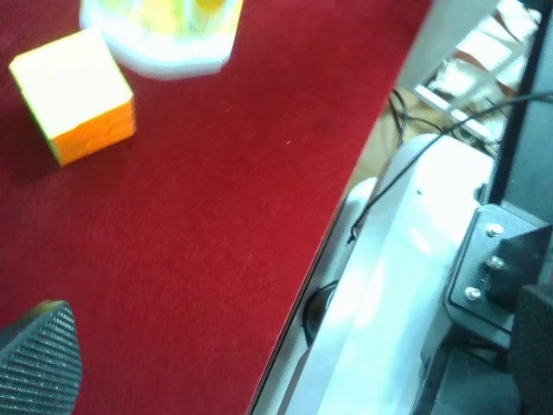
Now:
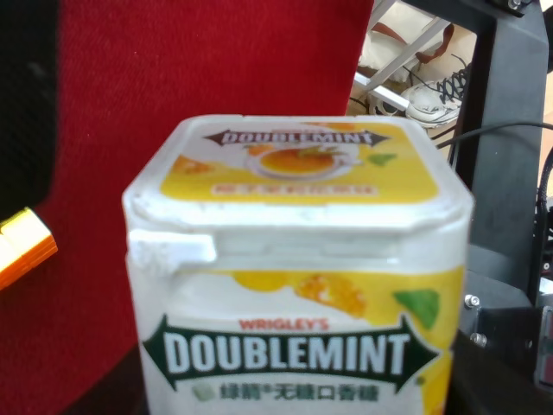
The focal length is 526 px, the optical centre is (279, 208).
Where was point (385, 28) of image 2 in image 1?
[470, 58]
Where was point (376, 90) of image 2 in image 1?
[453, 114]
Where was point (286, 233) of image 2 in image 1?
out of view
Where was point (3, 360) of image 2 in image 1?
[75, 212]
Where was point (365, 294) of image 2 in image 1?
moved
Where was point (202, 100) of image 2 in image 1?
[270, 38]
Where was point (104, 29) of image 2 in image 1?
out of view
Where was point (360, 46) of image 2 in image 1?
[422, 14]
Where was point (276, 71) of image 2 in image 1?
[340, 23]
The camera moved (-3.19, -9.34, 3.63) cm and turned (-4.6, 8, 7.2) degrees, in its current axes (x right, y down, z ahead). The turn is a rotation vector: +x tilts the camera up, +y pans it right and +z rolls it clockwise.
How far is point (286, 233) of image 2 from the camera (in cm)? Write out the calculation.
In image 1: out of view, so can't triangulate
Depth by eye ≈ 6.5 cm
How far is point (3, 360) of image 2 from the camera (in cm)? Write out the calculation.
In image 1: (75, 212)
Lens distortion: small
Without the rotation = (75, 212) rotated by (4.6, -8, -7.2) degrees = (-15, 201)
Shift in y = 201 − 360 = -159 px
Pixels from centre = 201 − 208 = -7 px
Depth = (focal length × move down − pixels from centre × move ahead) / shift = (526 × (-9.34) − (-7) × 3.63) / (-159) = (-4912.84 − (-25.41)) / (-159) = -4887.43 / (-159) = 30.7 cm
